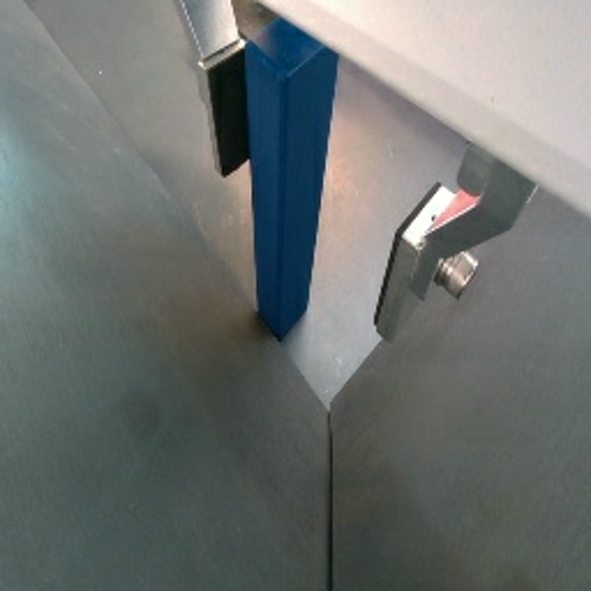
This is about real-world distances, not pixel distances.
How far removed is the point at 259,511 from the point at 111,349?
7.7 cm

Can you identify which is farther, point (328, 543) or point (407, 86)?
point (328, 543)

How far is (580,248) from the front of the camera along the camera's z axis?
0.194 m

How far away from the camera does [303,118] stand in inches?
5.40

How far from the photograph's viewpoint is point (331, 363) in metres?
0.242

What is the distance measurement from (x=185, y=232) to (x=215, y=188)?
6.0 centimetres

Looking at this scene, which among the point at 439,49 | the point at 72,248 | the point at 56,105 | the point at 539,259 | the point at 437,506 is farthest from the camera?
the point at 56,105

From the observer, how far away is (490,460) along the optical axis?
0.136 metres

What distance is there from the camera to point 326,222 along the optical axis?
0.953 ft

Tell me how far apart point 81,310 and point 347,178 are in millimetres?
226

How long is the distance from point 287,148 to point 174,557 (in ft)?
0.370

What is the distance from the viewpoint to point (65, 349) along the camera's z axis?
0.133 m

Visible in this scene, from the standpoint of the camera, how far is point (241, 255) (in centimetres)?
27.5

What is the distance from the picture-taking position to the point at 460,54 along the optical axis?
6.4 centimetres

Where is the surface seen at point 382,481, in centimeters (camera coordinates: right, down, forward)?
(4.1, 6.2, 15.9)

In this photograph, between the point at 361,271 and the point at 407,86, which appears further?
the point at 361,271

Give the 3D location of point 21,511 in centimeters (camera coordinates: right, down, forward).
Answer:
(-7.1, 4.3, 9.5)

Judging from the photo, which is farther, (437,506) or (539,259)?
(539,259)

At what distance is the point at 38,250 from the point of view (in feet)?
0.513

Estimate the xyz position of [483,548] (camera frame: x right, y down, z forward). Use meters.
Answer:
(0.063, 0.062, 0.116)

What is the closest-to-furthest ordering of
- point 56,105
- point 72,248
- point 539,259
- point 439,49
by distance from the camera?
point 439,49 < point 72,248 < point 539,259 < point 56,105

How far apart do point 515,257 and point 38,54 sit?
393mm

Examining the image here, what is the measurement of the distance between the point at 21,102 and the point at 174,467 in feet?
0.730
